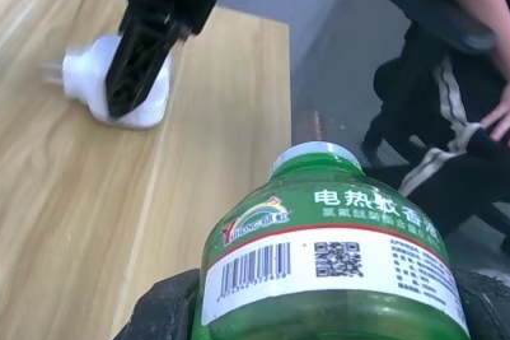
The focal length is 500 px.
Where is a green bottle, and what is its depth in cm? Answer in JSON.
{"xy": [332, 306], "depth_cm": 6.2}
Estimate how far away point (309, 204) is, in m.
0.073
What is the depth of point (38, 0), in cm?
43.7
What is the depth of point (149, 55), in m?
0.293
